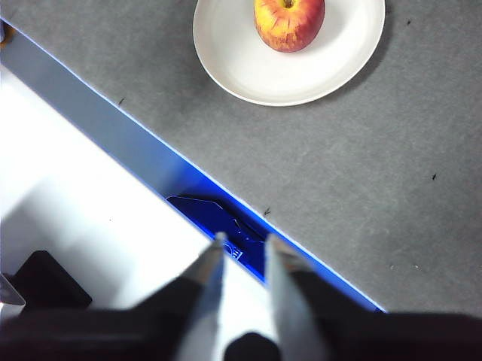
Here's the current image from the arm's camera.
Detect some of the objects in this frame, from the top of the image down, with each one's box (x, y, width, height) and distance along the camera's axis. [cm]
white plate: [193, 0, 192, 106]; 38.7 cm
red yellow apple: [254, 0, 71, 52]; 31.7 cm
black plastic part: [9, 250, 83, 61]; 38.2 cm

